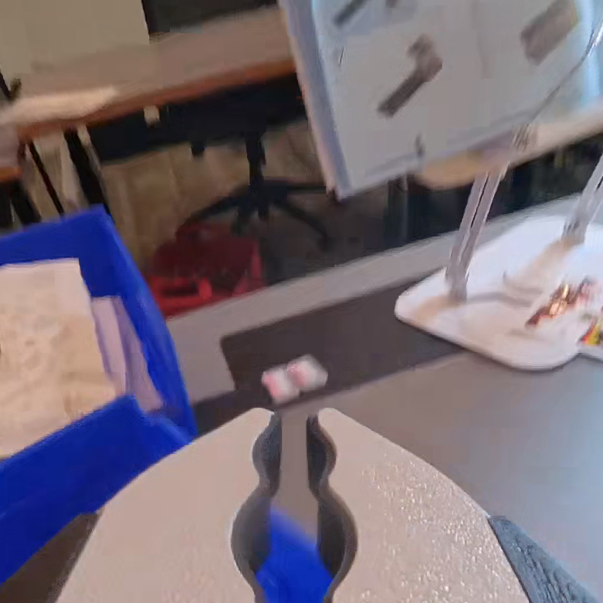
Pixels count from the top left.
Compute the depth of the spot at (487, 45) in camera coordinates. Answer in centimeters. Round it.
Its depth is about 41 centimeters.
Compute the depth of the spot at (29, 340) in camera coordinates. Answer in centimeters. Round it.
Its depth is about 46 centimeters.
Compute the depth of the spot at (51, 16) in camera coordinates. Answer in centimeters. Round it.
Its depth is about 540 centimeters.
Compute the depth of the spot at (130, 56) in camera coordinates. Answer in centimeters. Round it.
Its depth is about 206 centimeters.
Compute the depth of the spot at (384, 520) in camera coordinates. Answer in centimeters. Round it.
Its depth is about 9 centimeters.
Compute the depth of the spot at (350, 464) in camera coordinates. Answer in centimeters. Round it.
Its depth is about 10 centimeters.
